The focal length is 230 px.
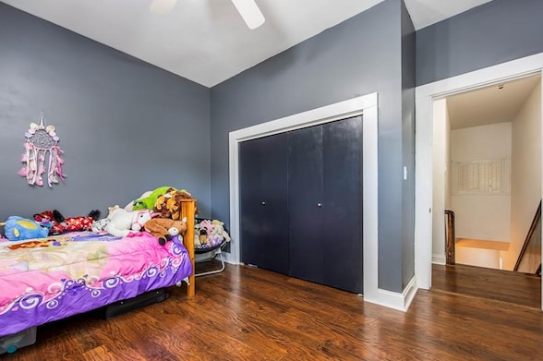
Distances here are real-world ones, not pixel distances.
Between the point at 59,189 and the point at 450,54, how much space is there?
3.94 m

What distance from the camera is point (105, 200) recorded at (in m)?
2.57

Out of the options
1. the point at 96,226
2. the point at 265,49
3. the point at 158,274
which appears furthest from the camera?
the point at 265,49

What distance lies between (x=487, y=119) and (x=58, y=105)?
7221 mm

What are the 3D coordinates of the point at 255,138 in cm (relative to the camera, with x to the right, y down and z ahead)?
(-21, -54, 305)

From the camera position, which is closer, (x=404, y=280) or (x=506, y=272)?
(x=404, y=280)

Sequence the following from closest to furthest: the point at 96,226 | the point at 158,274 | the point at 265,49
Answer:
the point at 158,274, the point at 96,226, the point at 265,49

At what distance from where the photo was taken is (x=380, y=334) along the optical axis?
5.02ft

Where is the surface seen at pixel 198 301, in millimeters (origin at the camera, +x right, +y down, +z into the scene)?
(-651, 1078, 2063)

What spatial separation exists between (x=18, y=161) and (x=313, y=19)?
9.72 feet

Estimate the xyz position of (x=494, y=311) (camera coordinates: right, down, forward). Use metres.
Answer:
(1.78, 1.05, 1.83)

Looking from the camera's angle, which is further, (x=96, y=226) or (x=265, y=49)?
(x=265, y=49)

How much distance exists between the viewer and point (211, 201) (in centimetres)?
358

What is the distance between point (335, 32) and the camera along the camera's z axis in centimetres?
233

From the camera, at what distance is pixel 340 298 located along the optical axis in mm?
2080

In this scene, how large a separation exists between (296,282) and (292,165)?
4.17 ft

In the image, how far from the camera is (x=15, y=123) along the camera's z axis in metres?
2.09

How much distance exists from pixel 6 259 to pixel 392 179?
8.69ft

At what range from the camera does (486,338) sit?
4.84ft

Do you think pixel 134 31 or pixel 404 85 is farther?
pixel 134 31

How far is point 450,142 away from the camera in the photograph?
548cm

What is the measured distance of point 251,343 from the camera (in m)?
1.45

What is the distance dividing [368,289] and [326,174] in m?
1.12
